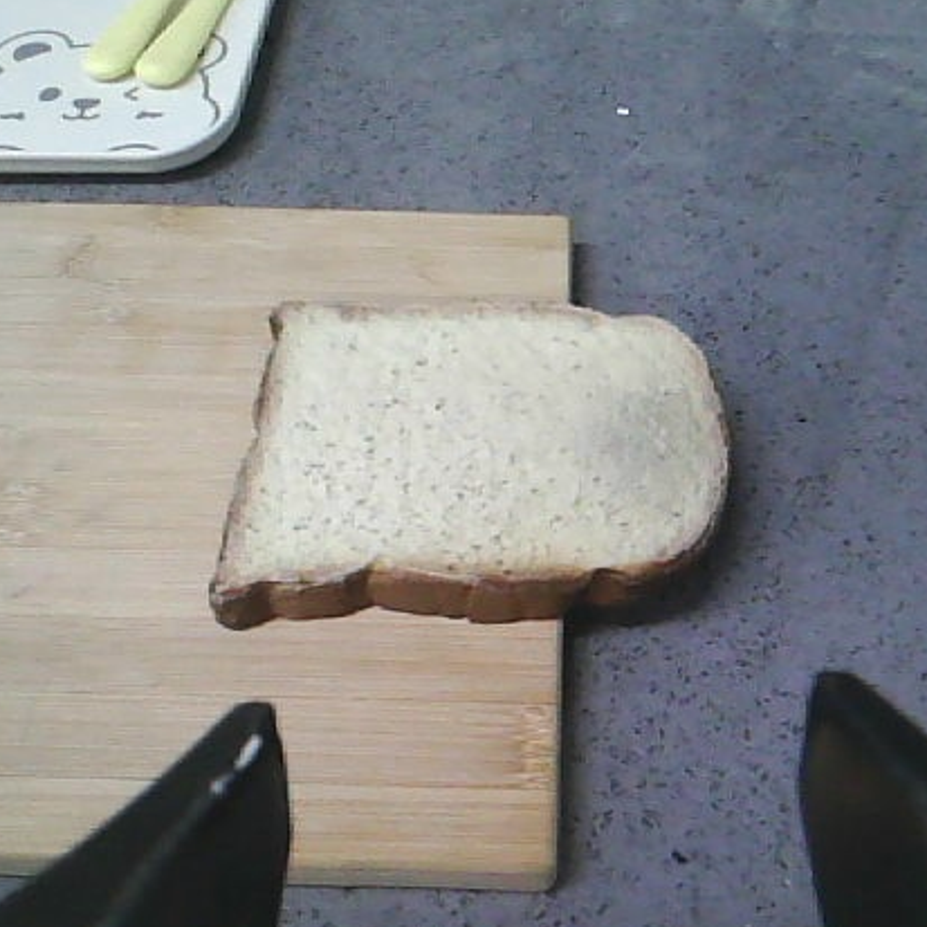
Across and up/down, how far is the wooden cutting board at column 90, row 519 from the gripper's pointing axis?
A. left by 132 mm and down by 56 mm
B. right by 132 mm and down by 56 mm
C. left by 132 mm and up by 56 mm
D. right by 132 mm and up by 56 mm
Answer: A.
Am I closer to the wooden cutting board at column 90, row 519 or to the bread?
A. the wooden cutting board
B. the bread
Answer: B.
